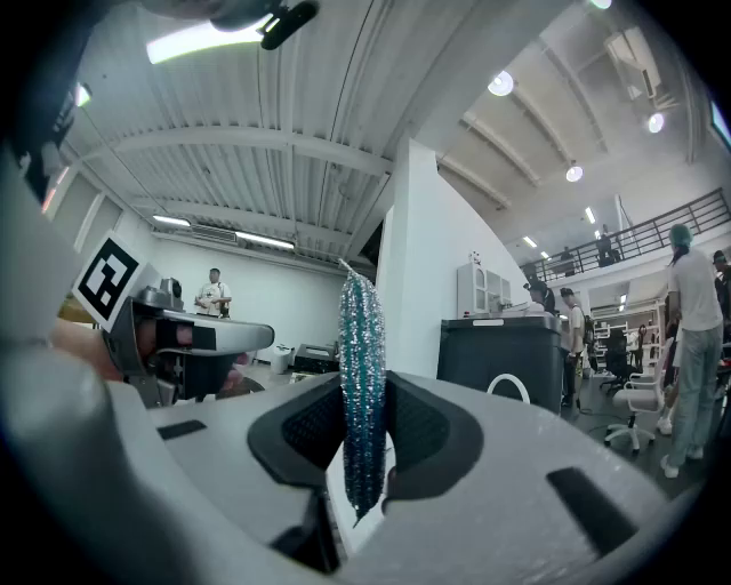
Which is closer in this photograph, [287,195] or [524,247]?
[287,195]

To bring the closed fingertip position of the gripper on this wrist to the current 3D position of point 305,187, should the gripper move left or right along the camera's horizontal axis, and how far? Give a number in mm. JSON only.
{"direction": "left", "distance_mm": 886}

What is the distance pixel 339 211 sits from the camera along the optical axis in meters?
2.638

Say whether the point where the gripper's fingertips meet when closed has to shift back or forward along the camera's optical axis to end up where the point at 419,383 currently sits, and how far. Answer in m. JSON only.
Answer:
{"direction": "back", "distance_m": 0.024}

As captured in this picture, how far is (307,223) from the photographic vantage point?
3.064m

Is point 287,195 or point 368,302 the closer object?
point 368,302

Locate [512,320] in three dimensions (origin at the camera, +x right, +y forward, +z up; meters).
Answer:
(0.549, 0.537, -0.128)

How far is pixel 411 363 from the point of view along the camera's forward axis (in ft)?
2.396

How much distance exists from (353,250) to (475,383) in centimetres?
317.1

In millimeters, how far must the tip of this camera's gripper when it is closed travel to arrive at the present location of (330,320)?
4390

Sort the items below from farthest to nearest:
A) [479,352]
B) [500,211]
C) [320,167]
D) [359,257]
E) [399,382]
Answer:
[500,211], [359,257], [320,167], [479,352], [399,382]

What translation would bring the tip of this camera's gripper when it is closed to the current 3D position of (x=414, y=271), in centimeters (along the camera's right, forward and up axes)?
(23.1, 72.0, 13.0)

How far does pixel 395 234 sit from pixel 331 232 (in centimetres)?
248.7

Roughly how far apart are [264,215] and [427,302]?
338.9 centimetres

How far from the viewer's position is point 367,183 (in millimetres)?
1973

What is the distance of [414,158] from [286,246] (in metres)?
2.952

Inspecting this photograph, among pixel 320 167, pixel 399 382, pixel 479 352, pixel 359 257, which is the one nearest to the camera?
pixel 399 382

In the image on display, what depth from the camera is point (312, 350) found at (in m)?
2.244

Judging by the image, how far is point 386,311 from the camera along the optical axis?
2.967 feet

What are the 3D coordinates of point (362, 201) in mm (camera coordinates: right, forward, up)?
(-83, 2321, 1229)

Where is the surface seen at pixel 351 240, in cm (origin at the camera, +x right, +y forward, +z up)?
(-32.2, 313.3, 86.9)

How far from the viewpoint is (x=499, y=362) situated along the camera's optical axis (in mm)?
568

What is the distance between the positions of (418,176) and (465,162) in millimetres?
4627

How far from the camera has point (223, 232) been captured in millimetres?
3257

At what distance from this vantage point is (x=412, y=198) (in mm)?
938

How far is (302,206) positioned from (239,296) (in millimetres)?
2926

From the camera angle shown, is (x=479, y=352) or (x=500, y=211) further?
(x=500, y=211)
